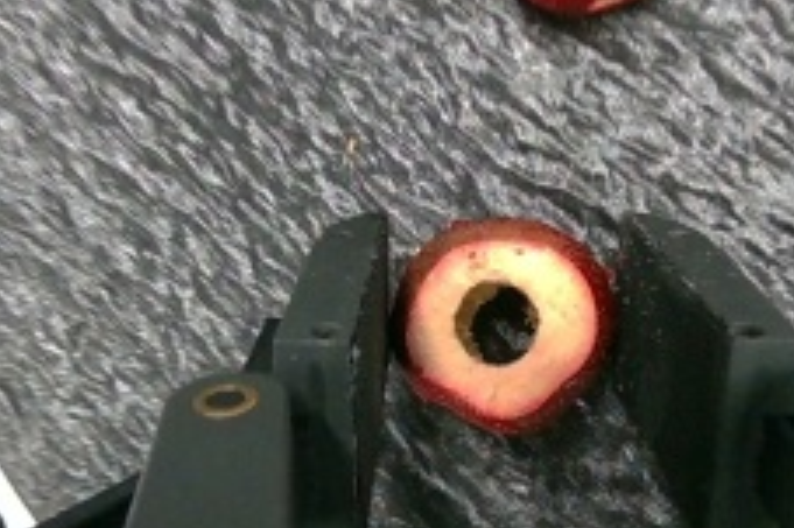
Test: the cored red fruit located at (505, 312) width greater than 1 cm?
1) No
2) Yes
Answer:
2
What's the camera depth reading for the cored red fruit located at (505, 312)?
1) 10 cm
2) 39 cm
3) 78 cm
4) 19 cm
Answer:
1
